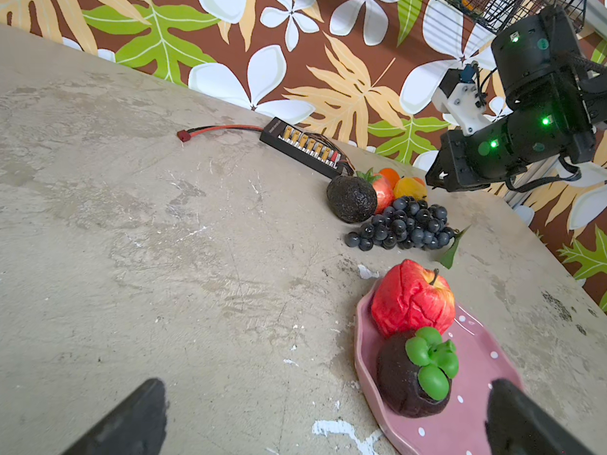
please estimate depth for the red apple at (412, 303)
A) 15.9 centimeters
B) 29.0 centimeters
B) 29.0 centimeters

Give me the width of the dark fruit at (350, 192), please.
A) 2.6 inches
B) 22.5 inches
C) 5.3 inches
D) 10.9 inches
A) 2.6 inches

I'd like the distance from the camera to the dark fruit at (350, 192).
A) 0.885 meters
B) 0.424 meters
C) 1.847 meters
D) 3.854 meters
B) 0.424 meters

